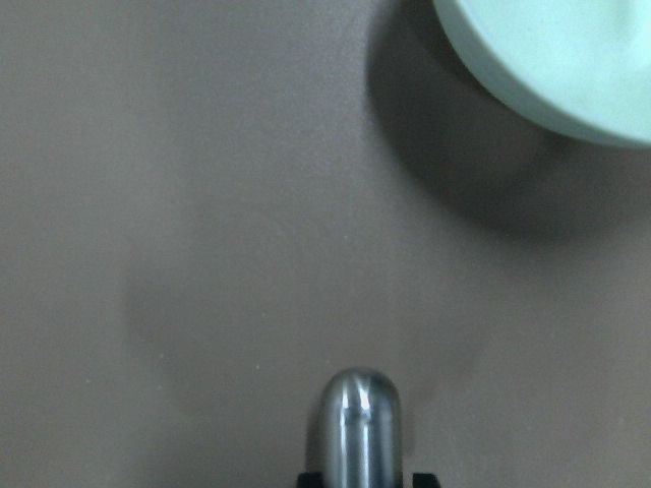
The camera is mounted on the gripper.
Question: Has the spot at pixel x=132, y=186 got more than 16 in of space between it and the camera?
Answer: No

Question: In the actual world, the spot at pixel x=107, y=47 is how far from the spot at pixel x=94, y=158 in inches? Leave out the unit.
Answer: 1.6

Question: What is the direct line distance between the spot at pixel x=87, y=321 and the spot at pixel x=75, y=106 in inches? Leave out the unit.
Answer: 3.1

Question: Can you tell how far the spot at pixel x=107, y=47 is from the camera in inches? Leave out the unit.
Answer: 6.7

